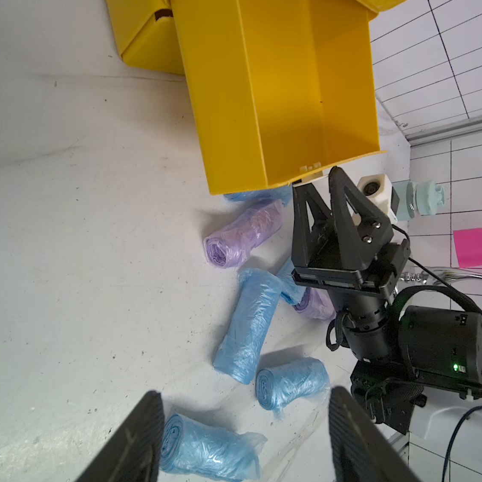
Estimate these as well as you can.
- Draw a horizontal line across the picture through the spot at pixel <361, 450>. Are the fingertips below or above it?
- Above.
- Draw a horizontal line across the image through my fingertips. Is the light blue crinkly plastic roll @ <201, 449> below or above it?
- Below.
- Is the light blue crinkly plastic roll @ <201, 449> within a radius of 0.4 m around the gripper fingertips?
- Yes.
